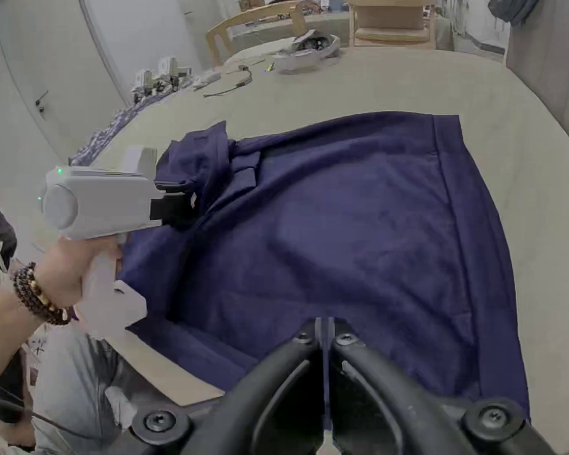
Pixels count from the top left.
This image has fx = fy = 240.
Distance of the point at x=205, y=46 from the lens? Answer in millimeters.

2504 mm.

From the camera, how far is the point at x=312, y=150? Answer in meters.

Its depth is about 0.354 m.

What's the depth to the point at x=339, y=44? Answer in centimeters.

I'd estimate 66.9 cm.

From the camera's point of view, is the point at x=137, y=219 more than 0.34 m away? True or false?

False

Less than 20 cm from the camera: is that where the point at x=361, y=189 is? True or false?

False

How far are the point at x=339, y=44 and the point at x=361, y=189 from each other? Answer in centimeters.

They're about 72.1 cm apart.

